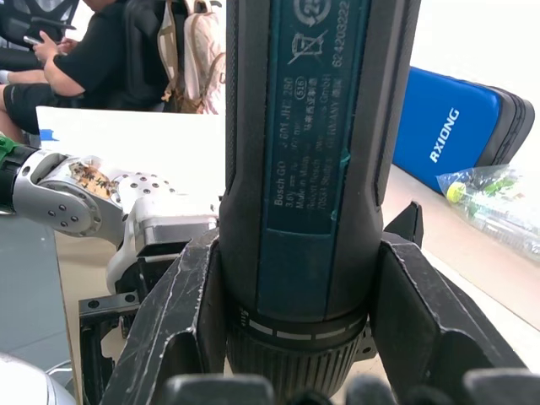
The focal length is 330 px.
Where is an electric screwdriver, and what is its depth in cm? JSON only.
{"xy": [317, 67], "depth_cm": 5.6}
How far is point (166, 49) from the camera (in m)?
0.888
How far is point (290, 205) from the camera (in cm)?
6.3
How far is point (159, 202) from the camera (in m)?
0.189
